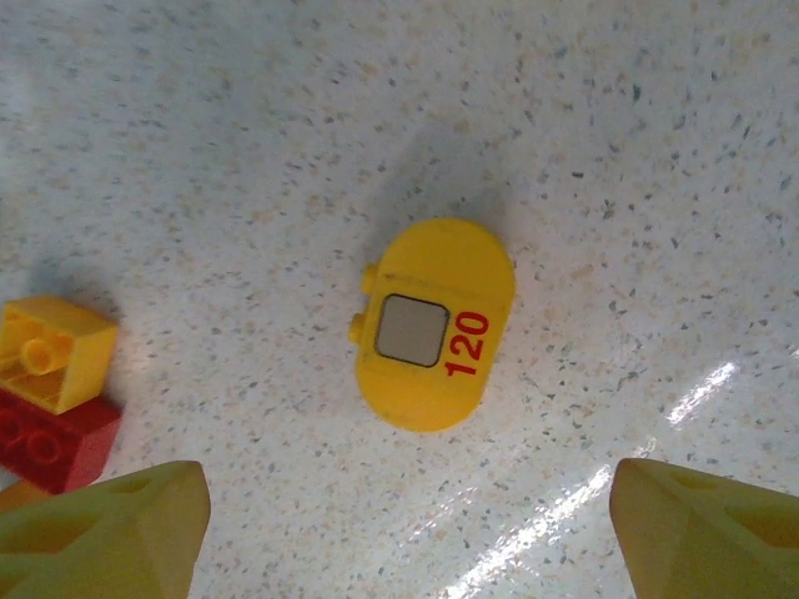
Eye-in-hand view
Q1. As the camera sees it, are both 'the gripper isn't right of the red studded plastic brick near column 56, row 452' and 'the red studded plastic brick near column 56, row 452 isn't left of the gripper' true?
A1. No

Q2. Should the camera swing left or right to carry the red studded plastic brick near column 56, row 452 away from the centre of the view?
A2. Right

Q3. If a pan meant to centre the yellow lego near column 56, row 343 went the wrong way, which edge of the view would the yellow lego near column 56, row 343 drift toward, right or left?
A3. Left

